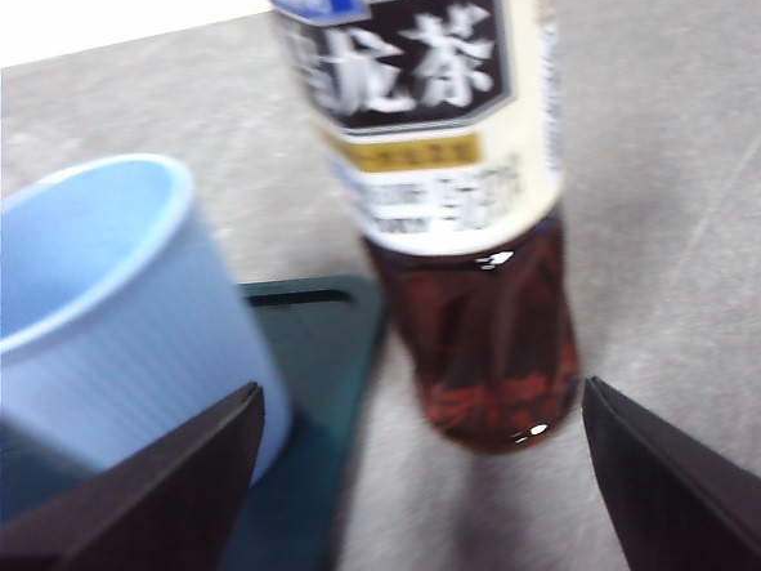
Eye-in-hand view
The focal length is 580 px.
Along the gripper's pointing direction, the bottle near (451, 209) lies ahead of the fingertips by 3 cm.
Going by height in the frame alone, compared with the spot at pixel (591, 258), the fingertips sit lower.
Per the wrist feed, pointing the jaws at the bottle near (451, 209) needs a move up.
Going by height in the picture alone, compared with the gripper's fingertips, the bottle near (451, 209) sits higher.
